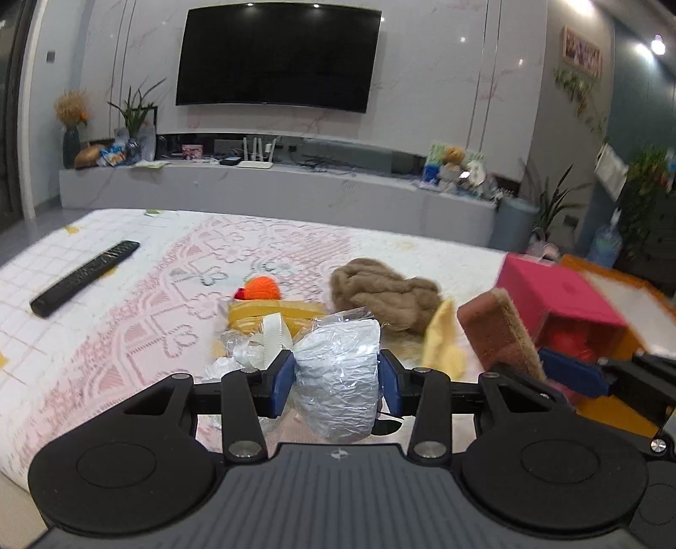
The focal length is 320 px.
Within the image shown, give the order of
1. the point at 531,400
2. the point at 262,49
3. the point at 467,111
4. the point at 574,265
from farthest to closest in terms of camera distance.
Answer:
the point at 467,111, the point at 262,49, the point at 574,265, the point at 531,400

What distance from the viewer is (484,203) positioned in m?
1.69

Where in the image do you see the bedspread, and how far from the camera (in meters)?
(126, 329), 0.272 meters

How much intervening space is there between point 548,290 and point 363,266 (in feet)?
0.67

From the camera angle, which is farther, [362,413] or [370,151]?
[370,151]

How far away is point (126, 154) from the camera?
5.169 feet

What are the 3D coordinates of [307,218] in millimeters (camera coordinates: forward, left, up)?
(1741, 181, 361)

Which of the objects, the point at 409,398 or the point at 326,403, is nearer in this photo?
the point at 409,398

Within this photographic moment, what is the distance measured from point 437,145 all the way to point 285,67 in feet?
3.31

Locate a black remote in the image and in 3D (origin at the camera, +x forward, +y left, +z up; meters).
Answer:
[84, 276], at (0.321, 0.342, 0.008)

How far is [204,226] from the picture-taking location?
1.772 ft

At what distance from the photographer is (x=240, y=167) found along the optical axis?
1607mm

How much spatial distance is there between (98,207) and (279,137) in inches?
53.33

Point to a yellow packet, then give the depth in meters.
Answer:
(248, 318), 0.266 meters

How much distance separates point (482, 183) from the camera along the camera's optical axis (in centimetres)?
177.6

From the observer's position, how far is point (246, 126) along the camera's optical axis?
1692 mm

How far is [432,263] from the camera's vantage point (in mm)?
532

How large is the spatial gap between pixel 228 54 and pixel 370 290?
5.993 ft

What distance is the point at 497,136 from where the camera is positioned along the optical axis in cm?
169.4

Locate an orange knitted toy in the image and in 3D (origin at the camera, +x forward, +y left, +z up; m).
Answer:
(260, 289), at (0.315, 0.081, -0.007)

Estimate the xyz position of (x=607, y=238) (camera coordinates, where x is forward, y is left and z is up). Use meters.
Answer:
(1.789, -2.090, 0.342)
